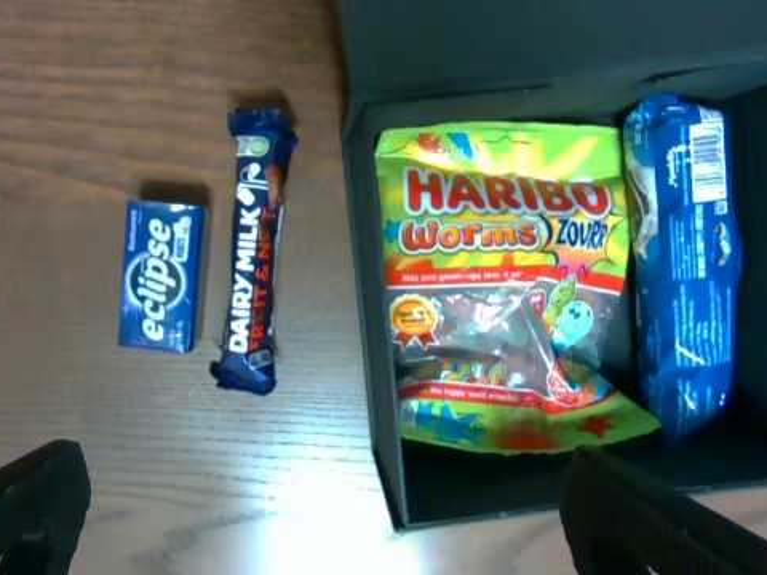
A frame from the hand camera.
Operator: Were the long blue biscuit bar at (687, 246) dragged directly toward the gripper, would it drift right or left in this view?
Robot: left
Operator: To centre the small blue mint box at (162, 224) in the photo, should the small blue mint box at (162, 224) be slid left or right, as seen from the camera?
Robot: right
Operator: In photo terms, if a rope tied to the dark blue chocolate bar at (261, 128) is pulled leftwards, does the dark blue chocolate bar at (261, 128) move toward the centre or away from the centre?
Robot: away from the centre
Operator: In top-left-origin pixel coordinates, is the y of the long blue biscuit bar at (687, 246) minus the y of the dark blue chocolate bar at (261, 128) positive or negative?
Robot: positive
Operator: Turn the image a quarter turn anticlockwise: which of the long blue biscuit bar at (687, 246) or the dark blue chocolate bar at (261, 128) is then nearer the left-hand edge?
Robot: the dark blue chocolate bar
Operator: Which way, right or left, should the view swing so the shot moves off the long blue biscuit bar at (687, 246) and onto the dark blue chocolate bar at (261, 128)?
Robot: left
